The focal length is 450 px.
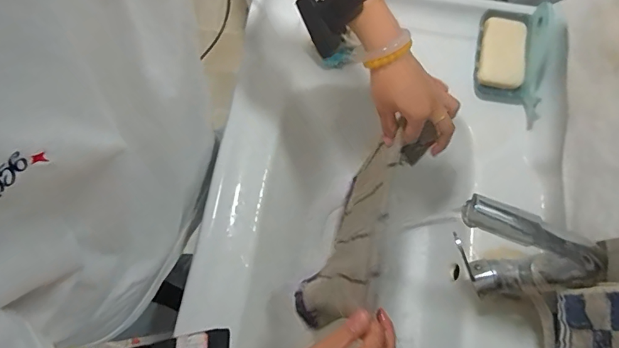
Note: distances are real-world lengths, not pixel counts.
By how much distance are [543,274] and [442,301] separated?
0.179m

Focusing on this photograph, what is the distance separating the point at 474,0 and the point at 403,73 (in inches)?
11.17

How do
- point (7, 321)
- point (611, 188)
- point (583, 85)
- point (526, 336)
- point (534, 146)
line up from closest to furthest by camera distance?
point (7, 321)
point (611, 188)
point (583, 85)
point (526, 336)
point (534, 146)

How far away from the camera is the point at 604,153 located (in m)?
0.411

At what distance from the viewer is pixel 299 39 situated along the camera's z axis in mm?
669

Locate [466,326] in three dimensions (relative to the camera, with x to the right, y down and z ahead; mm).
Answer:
(200, 195, 575)

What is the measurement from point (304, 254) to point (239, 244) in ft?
0.405

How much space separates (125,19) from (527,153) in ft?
1.779

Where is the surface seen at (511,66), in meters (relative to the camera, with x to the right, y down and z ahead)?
(0.288, -0.153, 0.643)

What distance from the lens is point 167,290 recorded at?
65.0cm

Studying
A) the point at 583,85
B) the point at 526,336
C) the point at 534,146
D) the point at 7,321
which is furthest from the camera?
the point at 534,146

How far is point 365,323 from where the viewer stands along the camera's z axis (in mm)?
447

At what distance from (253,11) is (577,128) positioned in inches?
17.90

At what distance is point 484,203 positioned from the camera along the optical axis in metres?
0.371

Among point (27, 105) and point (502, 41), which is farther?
point (502, 41)

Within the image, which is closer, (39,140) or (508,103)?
(39,140)

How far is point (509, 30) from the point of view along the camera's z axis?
2.140 feet

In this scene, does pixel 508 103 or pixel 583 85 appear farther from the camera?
pixel 508 103

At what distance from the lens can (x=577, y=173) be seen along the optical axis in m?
0.445

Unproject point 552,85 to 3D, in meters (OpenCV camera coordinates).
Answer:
(0.341, -0.125, 0.632)

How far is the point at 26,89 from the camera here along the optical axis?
214mm

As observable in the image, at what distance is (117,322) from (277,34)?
0.448 m

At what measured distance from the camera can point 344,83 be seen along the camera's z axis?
67.4 centimetres
